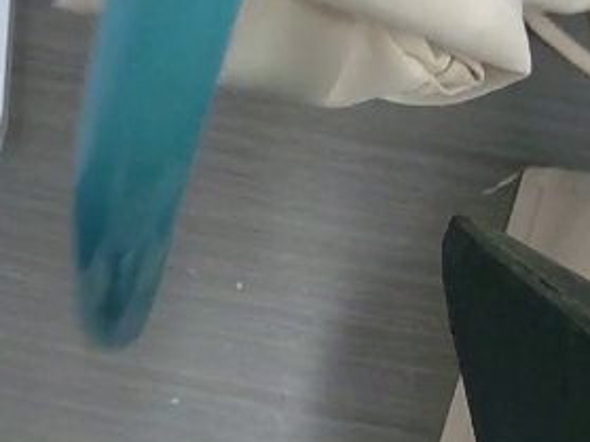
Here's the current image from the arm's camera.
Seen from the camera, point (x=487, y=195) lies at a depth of 0.482 m.
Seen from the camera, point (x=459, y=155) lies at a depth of 0.480 m.
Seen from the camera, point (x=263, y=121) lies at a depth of 0.470 m.
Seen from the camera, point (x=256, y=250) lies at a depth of 0.472 m.
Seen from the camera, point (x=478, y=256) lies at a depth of 0.135 m.
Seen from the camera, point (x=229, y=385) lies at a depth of 0.473 m.
